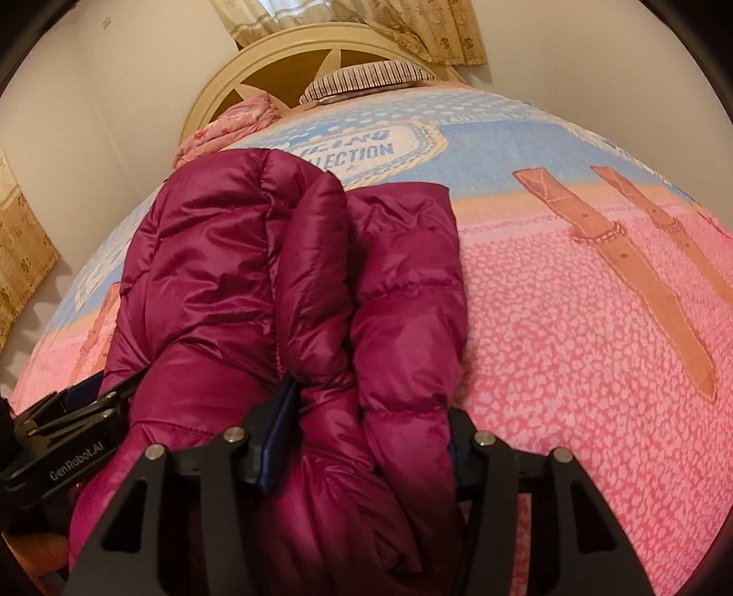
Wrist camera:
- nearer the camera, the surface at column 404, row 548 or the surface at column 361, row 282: The surface at column 404, row 548
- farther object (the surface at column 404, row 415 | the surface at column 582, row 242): The surface at column 582, row 242
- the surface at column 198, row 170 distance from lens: 0.129 meters
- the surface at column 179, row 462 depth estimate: 0.062 meters
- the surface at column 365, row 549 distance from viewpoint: 0.061 meters
